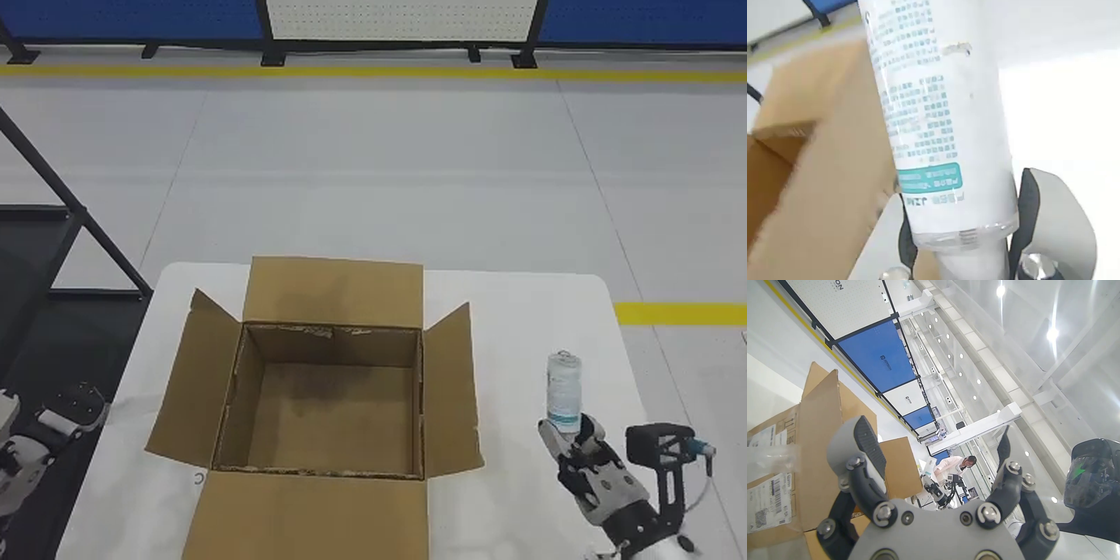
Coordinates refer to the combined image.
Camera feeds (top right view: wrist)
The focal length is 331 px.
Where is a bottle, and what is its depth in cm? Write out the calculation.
Location: (933, 110)
Opposite edges: (888, 136), (1003, 110)
Apparent size = √((1003 − 888)² + (136 − 110)²) = 118 px
Real size ≈ 3.5 cm
Distance from the camera = focal length × real size / apparent size = 331 × 3.5 / 118 = 9.8 cm
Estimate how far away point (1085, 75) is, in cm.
48.0
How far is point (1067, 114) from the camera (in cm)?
46.0
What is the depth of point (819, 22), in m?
2.777
